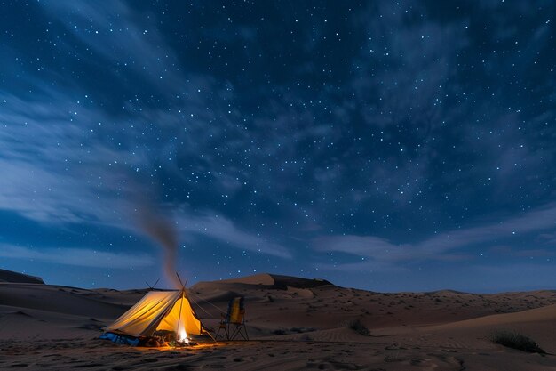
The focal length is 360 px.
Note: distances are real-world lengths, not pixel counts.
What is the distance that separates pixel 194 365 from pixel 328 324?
18052 millimetres

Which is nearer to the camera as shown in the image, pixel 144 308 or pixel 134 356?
pixel 134 356

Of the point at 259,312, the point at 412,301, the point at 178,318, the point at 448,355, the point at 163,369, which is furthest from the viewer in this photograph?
the point at 412,301

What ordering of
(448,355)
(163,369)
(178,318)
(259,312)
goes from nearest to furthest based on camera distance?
(163,369)
(448,355)
(178,318)
(259,312)

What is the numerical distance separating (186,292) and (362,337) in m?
7.18

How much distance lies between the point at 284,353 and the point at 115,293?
106 ft

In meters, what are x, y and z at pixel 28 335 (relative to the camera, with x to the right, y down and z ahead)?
(-9.68, 5.83, 14.06)

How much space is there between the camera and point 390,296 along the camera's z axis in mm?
39594

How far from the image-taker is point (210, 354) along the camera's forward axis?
29.6ft

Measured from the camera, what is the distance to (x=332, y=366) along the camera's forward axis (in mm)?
6875

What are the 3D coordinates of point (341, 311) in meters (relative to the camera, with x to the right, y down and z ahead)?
(4.90, 9.72, 27.91)

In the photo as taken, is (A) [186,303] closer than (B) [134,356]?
No

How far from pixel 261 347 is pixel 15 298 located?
20.5 m

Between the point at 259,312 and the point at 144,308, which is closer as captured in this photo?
the point at 144,308

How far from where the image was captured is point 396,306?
3103cm

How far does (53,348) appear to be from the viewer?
35.1 feet

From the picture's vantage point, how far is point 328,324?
23.7 m

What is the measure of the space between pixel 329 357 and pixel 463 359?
113 inches

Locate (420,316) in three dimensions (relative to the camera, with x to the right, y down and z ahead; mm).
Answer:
(10389, 9515, 26375)

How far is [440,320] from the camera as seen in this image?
25016 millimetres

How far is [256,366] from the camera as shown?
6973 millimetres

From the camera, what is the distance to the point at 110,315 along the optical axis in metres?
24.7

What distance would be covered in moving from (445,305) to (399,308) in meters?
5.16
